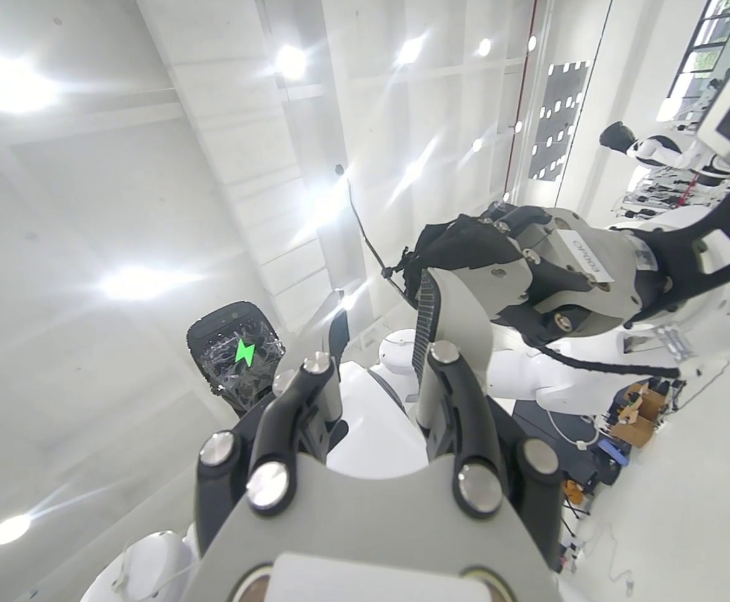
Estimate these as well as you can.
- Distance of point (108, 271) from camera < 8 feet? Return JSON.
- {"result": false}
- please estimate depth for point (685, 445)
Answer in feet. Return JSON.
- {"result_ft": 8}
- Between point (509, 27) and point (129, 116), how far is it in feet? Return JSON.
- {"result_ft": 23}
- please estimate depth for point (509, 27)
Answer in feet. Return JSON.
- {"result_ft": 18}
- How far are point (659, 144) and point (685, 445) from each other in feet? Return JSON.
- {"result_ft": 8}
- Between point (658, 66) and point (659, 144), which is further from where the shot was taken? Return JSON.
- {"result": "point (658, 66)"}
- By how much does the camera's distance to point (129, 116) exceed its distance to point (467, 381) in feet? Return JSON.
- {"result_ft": 11}
